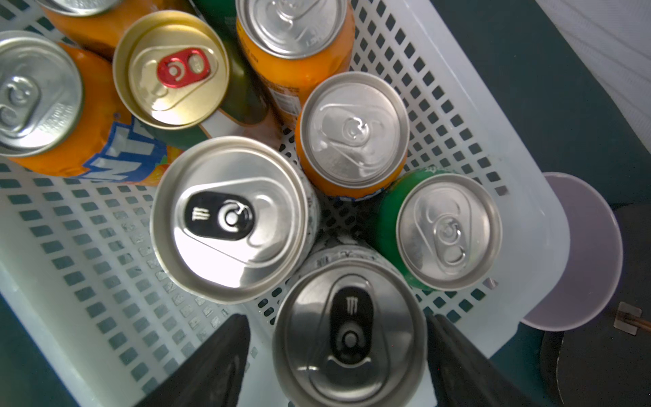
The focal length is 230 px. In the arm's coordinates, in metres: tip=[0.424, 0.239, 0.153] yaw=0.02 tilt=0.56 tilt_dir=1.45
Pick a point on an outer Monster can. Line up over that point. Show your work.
Outer Monster can: at (349, 337)
Spot straight below the gripper: (332, 329)
Offset right in the image ≈ 0.005 m
Offset up in the image ≈ 0.005 m (as if seen from straight overhead; perspective puts the point's pixel below the landing spot)
Image right, in the arm's axes = (cos(yaw), sin(yaw)) = (cos(0.02), sin(0.02)) = (1.000, 0.020)
Image up, in the arm's axes = (-sin(yaw), cos(yaw)) = (-0.020, 1.000)
Move = offset right * image right + offset up * image up = 0.005 * (1.000, 0.020) + 0.005 * (-0.020, 1.000) = (0.005, 0.005) m
Goal = tip + move = (0.424, 0.239) + (0.005, 0.005) = (0.429, 0.244) m
Distance to move = sqrt(0.005^2 + 0.005^2) = 0.007 m
Already lined up (within 0.02 m)? 0.007 < 0.02, so yes
